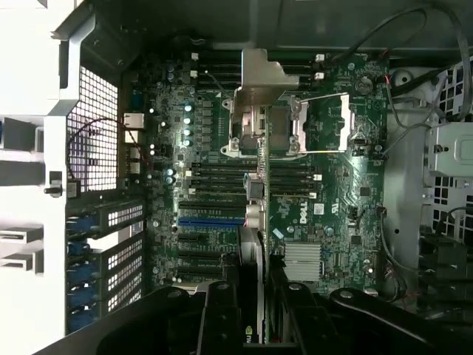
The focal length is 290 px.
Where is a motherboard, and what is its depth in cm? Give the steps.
Location: (326, 175)
Opposite edges: (147, 169), (383, 175)
Size in the image = sqrt((383 - 147)**2 + (175 - 169)**2) = 236 px
True size ~ 28.3 cm
Distance from the camera = focal length * true size / size in the image = 290 * 28.3 / 236 = 34.8 cm
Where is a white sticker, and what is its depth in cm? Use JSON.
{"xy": [319, 207], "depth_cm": 34.7}
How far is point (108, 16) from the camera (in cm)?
24.0
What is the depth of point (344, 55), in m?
0.311
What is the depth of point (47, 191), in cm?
20.4
